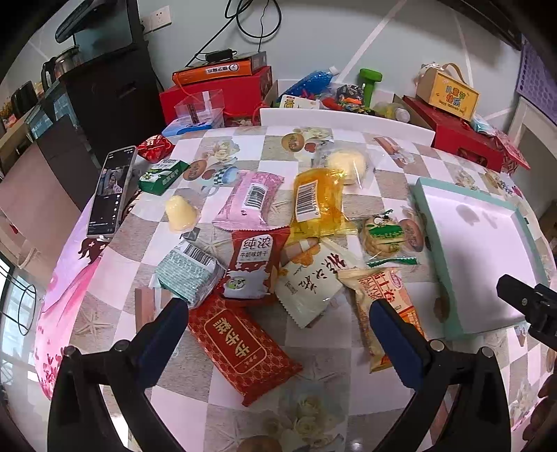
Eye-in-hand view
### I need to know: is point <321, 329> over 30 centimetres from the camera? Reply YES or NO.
NO

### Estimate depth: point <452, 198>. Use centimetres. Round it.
about 26 centimetres

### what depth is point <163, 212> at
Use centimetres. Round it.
about 27 centimetres

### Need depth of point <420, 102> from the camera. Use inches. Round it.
about 19 inches

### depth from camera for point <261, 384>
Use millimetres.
about 146 millimetres

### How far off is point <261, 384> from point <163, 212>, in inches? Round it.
about 10 inches

